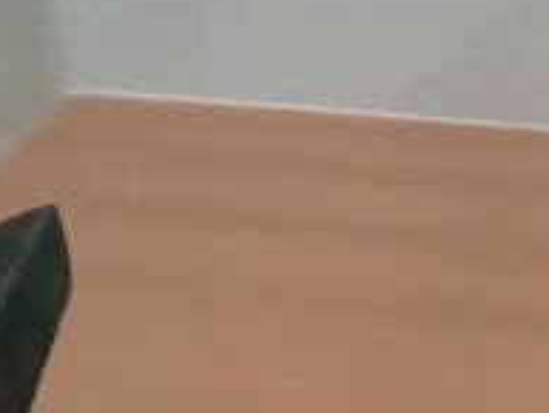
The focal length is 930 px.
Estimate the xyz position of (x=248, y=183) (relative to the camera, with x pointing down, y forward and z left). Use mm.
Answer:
(-21, 888, 24)

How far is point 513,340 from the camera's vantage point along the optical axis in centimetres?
66.7

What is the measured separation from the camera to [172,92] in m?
1.064

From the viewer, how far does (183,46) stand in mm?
1028

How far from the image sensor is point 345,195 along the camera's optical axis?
2.827ft

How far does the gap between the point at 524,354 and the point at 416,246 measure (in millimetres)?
159

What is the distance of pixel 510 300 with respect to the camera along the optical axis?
70.8 centimetres

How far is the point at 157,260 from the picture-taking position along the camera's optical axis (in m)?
0.788

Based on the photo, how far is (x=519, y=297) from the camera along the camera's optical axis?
2.333 ft

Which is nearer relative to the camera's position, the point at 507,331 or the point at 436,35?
the point at 507,331

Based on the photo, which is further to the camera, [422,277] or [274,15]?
[274,15]

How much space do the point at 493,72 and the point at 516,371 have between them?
392mm

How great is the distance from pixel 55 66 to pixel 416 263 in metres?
0.513

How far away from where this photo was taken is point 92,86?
109.2cm

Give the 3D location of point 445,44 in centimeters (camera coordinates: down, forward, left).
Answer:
(-16.2, 93.2, -17.1)

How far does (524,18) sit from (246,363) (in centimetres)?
45.5
